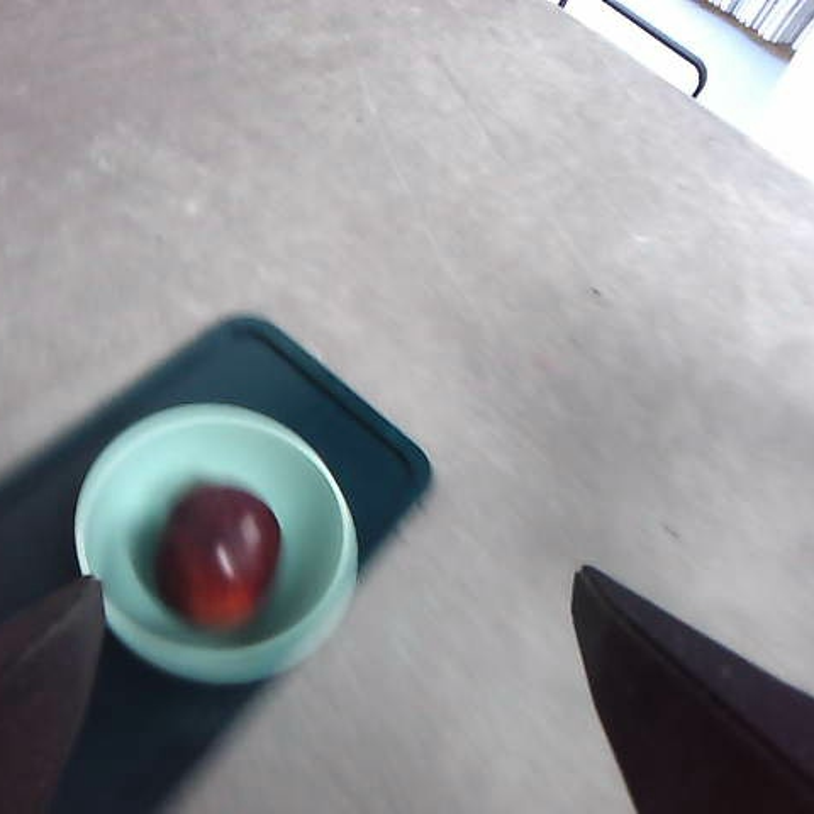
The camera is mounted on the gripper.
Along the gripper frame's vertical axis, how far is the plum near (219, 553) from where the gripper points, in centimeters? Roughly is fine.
Shift 11 cm down.
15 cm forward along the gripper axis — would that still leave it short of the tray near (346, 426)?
Yes
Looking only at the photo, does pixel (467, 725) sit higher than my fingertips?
No.
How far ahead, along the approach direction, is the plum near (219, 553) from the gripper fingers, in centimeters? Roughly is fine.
The plum near (219, 553): 20 cm.
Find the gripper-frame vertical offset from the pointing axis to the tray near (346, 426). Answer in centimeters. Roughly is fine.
You'd move 10 cm down.
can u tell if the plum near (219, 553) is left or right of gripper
I'd say left.
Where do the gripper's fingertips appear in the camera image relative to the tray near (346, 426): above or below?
In the camera image, the gripper's fingertips are below the tray near (346, 426).
